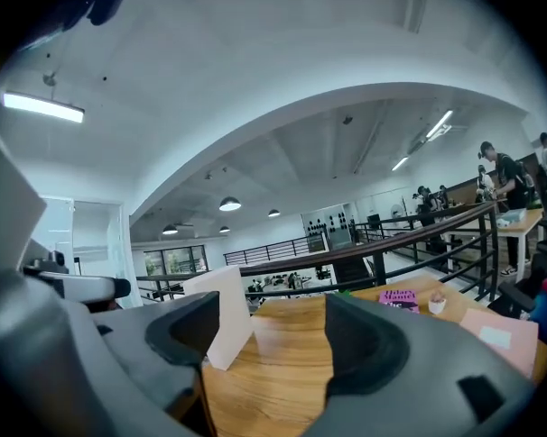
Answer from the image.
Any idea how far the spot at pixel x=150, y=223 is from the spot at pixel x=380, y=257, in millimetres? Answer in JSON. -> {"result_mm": 6281}
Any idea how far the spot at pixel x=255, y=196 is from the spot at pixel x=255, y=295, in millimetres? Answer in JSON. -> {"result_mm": 5651}
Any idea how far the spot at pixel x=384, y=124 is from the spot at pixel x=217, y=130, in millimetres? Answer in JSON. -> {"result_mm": 4194}
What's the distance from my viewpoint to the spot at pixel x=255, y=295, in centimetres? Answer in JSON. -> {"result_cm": 97.4}
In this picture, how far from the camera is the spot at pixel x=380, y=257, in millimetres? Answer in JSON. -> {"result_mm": 705}
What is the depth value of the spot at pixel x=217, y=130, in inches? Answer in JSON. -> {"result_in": 45.0}
